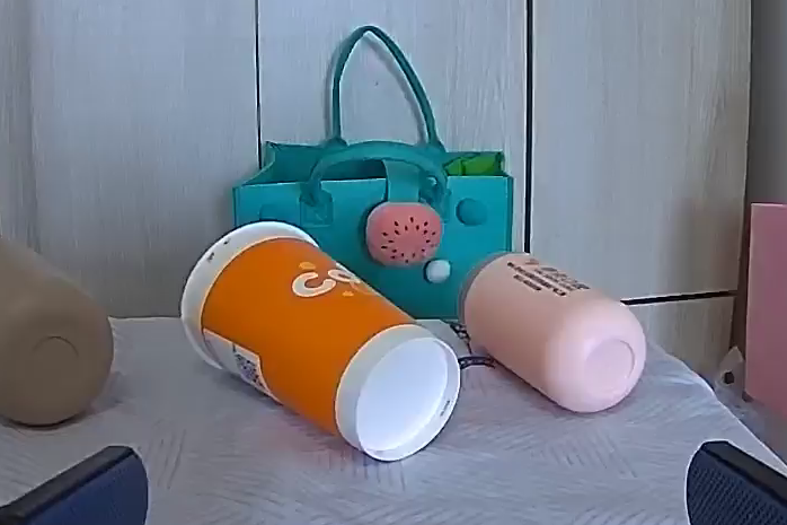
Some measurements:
Q: From the camera, how far is the tan cup @ <24, 333> in m?
A: 0.360
Q: The orange cup @ <268, 308> — how wide is it in reality in m?
A: 0.068
Q: I'd like the distance from the camera to the teal felt bag @ <325, 185>. Measure in m.
A: 0.858
Q: Measure the straight-line distance from the orange cup @ <268, 308> to the teal felt bag @ <325, 185>. Measure in m.
A: 0.477
